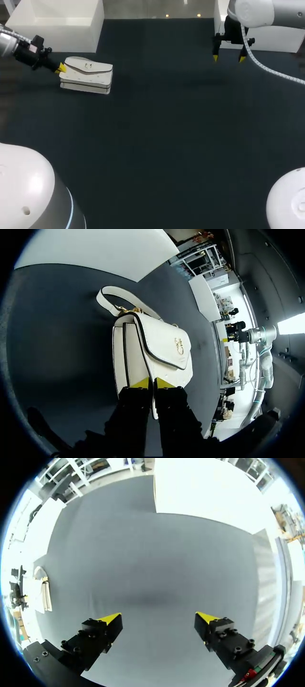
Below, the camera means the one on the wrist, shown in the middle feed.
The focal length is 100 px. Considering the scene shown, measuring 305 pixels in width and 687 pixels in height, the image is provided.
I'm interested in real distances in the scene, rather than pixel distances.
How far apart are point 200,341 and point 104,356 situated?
1.765ft

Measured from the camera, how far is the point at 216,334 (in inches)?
50.09

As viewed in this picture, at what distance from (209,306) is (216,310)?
6.9 cm

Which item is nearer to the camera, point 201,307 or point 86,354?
point 86,354

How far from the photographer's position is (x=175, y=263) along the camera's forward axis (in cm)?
244.2

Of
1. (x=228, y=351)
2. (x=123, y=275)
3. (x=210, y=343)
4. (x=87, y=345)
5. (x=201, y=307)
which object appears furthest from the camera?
(x=228, y=351)

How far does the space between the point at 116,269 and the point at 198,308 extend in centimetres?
67.7

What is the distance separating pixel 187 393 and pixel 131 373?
29.7 centimetres

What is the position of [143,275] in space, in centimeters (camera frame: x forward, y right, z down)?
(21.9, -2.2, -17.5)

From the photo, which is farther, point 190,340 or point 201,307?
point 201,307

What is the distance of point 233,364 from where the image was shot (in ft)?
10.900

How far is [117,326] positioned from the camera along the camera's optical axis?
5.72 inches

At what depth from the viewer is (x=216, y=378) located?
78.2 centimetres

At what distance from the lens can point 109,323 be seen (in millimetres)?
176

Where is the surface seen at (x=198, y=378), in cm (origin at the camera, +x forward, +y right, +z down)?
(43.4, 22.7, 17.4)

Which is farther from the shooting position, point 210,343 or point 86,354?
point 210,343

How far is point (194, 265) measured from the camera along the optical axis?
255.7 centimetres

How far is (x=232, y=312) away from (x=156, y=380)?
18.421ft

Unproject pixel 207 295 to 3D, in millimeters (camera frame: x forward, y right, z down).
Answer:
(626, 420, -355)

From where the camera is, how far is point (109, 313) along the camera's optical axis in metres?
0.179

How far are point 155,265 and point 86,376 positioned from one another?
26.9 cm

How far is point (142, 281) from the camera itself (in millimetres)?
272

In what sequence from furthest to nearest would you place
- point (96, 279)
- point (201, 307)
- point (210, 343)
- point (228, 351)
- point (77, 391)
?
point (228, 351) → point (210, 343) → point (201, 307) → point (96, 279) → point (77, 391)
